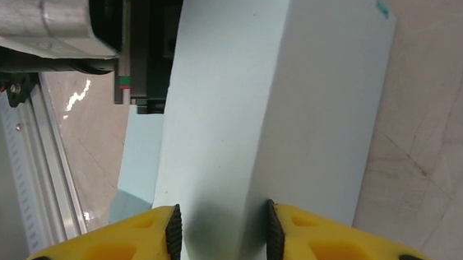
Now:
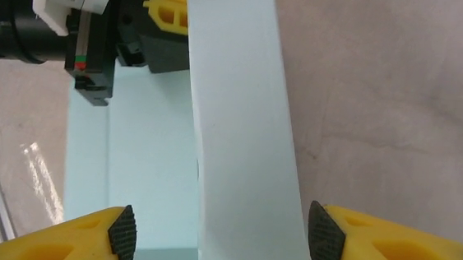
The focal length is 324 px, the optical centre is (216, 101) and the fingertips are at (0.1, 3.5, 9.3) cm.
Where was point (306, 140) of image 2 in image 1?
[413, 145]
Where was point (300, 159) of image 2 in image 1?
[400, 172]
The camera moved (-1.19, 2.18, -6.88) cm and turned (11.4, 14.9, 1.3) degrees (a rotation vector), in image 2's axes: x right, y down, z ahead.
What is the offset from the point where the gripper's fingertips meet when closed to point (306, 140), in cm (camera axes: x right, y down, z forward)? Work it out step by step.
In image 1: (413, 145)
Lens distortion: small
Corrected for the turn = (413, 145) rotated by (-11.4, -14.9, -1.3) degrees = (318, 201)
Parallax in y = 201 - 140 = 61 px
Pixels from centre = 201 - 101 = 100 px
Depth = (focal length · move down - pixels from centre · move ahead) / parallax = (324 · 2.18 - 100 · (-6.88)) / 61 = (706.32 - (-688)) / 61 = 1394.32 / 61 = 22.9 cm
Right of the camera = (x - centre x) · depth / focal length = (306 - 216) · 22.9 / 324 = 6.4 cm
Down from the camera = (y - centre y) · depth / focal length = (140 - 101) · 22.9 / 324 = 2.8 cm
From the fingertips = (right, down, depth) - fingertips = (6.4, 2.8, 22.9) - (0.1, 3.5, 9.3) = (6.3, -0.7, 13.6) cm
Is that point where the fingertips would close? no
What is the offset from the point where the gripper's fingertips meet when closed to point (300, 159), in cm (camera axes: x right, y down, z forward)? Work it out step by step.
In image 1: (400, 172)
Lens distortion: small
Corrected for the turn = (400, 172) rotated by (-11.4, -14.9, -1.3) degrees = (310, 229)
Parallax in y = 229 - 159 = 70 px
Pixels from centre = 229 - 101 = 128 px
Depth = (focal length · move down - pixels from centre · move ahead) / parallax = (324 · 2.18 - 128 · (-6.88)) / 70 = (706.32 - (-880.64)) / 70 = 1586.96 / 70 = 22.7 cm
Right of the camera = (x - centre x) · depth / focal length = (300 - 216) · 22.7 / 324 = 5.9 cm
Down from the camera = (y - centre y) · depth / focal length = (159 - 101) · 22.7 / 324 = 4.1 cm
From the fingertips = (right, down, depth) - fingertips = (5.9, 4.1, 22.7) - (0.1, 3.5, 9.3) = (5.8, 0.6, 13.4) cm
Is that point where the fingertips would close? no
